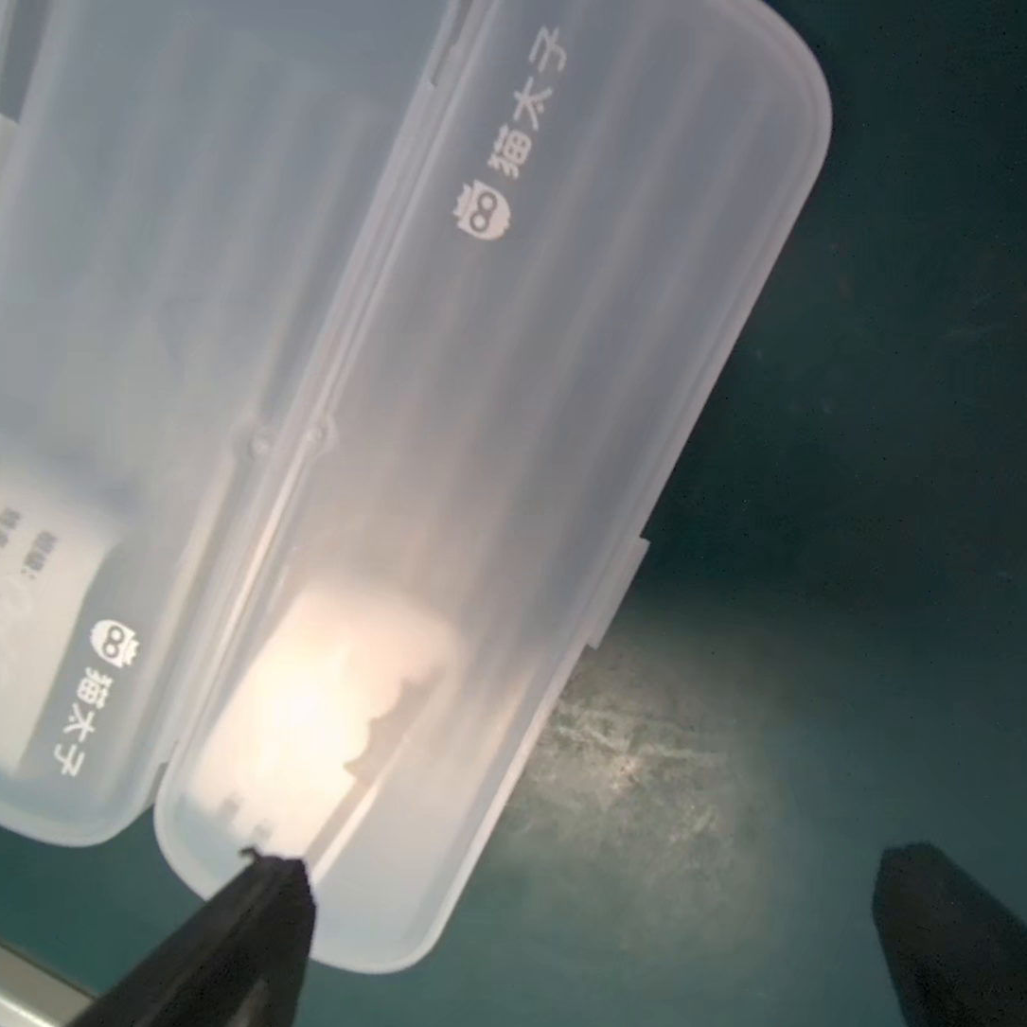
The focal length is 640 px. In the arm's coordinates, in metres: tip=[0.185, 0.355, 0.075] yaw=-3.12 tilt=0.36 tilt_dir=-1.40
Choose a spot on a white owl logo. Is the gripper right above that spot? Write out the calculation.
White owl logo: pixel (482, 211)
Going straight down, the gripper lands at: (597, 737)
Offset right in the picture ≈ -0.027 m
Offset up in the picture ≈ 0.114 m
Picture right, in the arm's axes = (cos(yaw), sin(yaw)) = (cos(-3.12), sin(-3.12)) = (-1.000, -0.022)
Picture up, in the arm's axes = (-sin(yaw), cos(yaw)) = (0.022, -1.000)
Move = offset right · picture right + offset up · picture up = -0.027 · (-1.000, -0.022) + 0.114 · (0.022, -1.000) = (0.030, -0.113) m
Target = tip + move = (0.185, 0.355) + (0.030, -0.113) = (0.215, 0.242) m
Distance to move = √(0.030² + (-0.113)²) = 0.117 m
Lined up (within 0.02 m)? 0.117 ≥ 0.02, so no
